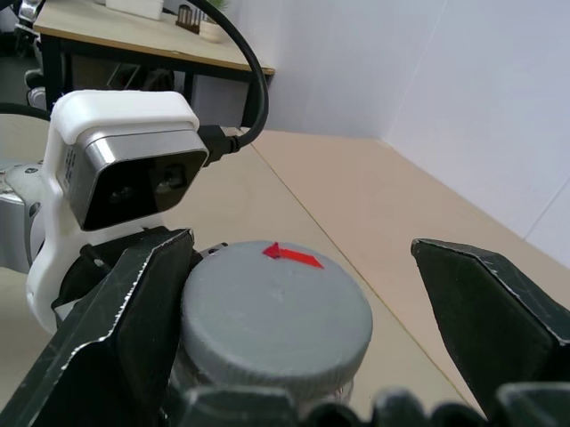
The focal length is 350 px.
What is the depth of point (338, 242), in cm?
45.6
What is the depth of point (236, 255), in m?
0.095
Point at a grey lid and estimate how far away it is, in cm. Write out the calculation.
Position in the image: (274, 314)
Opposite edges: (181, 307), (371, 337)
Apparent size = √((371 − 181)² + (337 − 307)²) = 192 px
Actual size ≈ 4.4 cm
Distance from the camera = focal length × actual size / apparent size = 350 × 4.4 / 192 = 8.0 cm
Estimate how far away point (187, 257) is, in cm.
8.8
